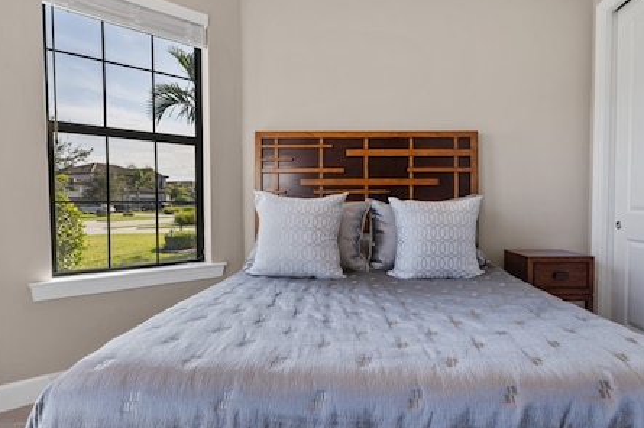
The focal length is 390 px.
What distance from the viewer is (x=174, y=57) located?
2800 millimetres

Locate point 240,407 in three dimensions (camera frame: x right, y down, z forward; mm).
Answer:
(-180, 443, 905)

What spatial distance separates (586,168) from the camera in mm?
2674

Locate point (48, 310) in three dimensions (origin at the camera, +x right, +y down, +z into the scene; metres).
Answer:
(-1.49, 0.54, 2.31)

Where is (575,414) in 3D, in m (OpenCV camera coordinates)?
(0.57, 0.45, 0.81)

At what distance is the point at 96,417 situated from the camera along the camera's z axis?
3.07 feet

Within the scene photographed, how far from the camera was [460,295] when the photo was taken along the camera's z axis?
1.68 meters

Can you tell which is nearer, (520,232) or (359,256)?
(359,256)

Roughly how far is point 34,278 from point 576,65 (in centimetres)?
371

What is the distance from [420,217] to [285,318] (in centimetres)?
109

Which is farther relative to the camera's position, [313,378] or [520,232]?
[520,232]

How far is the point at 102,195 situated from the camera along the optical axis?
253 cm

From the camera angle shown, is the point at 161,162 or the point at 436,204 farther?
the point at 161,162

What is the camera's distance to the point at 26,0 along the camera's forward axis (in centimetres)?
224

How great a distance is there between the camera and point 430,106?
278cm

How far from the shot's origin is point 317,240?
7.03ft

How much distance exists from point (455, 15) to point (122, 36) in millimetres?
2249

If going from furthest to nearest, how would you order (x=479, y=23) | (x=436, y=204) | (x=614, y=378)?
(x=479, y=23), (x=436, y=204), (x=614, y=378)

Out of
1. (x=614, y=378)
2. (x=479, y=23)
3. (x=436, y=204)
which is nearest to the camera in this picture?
(x=614, y=378)

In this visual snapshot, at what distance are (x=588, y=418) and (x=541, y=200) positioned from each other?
225cm

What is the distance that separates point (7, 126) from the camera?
2208mm

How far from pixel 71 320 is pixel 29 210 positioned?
65 centimetres

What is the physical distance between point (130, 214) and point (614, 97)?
3.35m
